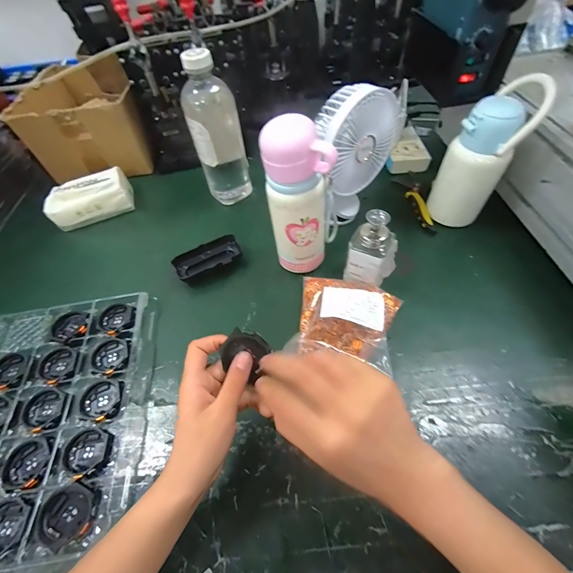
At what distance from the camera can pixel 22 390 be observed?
0.372 m

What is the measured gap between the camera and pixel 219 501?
304 millimetres

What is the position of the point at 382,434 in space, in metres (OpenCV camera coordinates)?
(0.064, 0.098, 0.193)

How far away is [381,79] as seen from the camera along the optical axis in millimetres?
836

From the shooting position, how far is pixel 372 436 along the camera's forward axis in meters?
0.188

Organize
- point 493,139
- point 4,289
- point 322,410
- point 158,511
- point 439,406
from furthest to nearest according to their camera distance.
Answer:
point 4,289 → point 493,139 → point 439,406 → point 158,511 → point 322,410

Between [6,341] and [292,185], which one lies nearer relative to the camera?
[292,185]

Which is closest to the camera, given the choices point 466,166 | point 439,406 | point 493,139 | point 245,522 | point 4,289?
point 245,522

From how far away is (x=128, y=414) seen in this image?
1.163 ft

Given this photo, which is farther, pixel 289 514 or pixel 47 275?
pixel 47 275

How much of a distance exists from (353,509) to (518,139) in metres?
0.481

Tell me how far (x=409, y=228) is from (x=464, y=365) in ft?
0.819

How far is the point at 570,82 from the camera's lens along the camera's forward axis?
46.5 cm

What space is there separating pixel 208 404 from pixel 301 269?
25.5 centimetres

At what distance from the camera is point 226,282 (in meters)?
0.472

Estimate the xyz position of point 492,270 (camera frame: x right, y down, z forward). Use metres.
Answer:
(0.309, -0.024, 0.439)

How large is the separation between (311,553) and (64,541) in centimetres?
24.0

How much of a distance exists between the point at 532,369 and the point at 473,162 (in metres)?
0.292

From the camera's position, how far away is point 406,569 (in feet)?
0.862

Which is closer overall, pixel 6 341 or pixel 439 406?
pixel 439 406

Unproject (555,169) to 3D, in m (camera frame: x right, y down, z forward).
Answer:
(0.366, -0.159, 0.397)

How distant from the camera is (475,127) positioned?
0.392m

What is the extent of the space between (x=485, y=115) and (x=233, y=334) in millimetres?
421
